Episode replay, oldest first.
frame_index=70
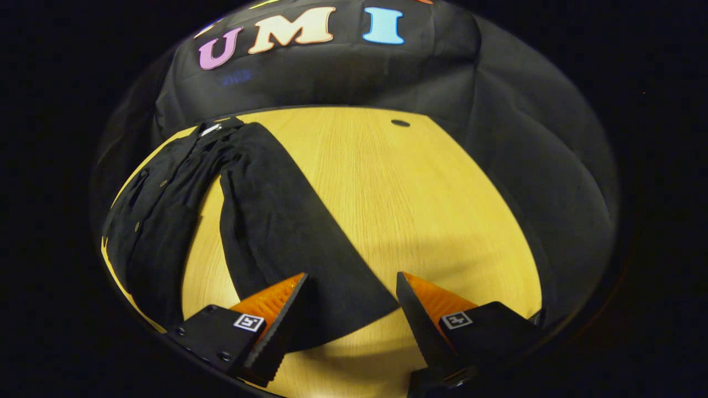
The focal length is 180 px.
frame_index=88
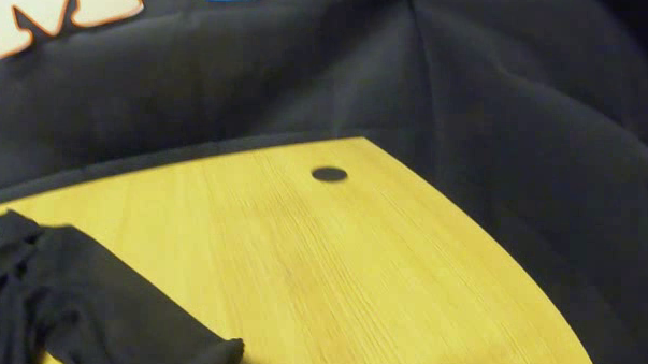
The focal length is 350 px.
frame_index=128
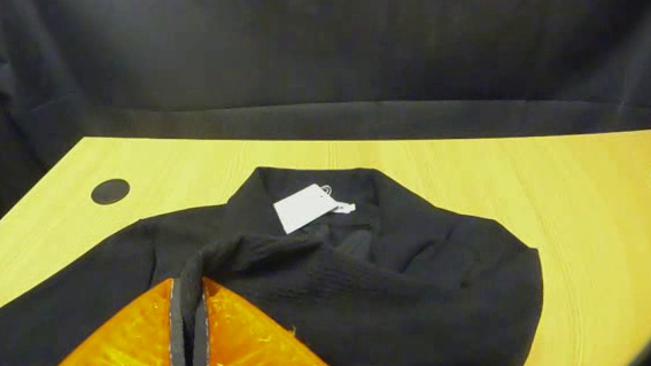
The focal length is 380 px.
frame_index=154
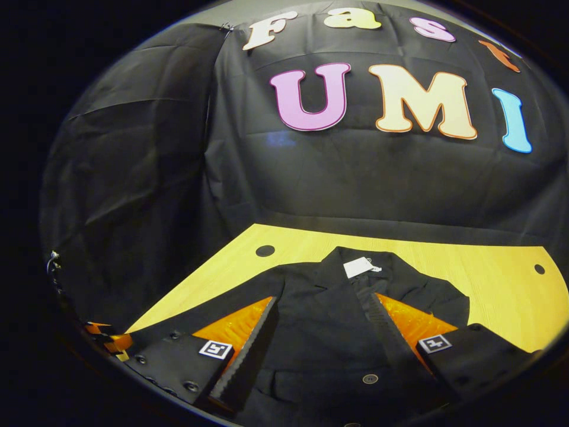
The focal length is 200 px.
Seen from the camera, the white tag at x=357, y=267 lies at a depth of forty-one centimetres.
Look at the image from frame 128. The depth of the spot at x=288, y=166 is fifty-one centimetres.
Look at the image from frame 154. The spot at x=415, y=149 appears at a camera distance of fifty centimetres.
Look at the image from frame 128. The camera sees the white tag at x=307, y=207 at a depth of forty-four centimetres.
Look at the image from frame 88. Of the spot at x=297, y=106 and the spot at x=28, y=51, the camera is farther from the spot at x=297, y=106.
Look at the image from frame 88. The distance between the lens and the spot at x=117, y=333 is twenty-three centimetres.
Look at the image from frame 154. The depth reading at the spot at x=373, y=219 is sixty-eight centimetres.
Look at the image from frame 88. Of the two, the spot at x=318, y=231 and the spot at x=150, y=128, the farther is the spot at x=150, y=128.
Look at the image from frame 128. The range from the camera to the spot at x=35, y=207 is forty-one centimetres.
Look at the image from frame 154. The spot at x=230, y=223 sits one hundred two centimetres from the camera.
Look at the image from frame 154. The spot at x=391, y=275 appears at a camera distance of thirty-six centimetres.
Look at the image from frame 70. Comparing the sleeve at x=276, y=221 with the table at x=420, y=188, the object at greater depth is the table.
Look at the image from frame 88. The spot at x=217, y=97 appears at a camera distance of seventy-seven centimetres.
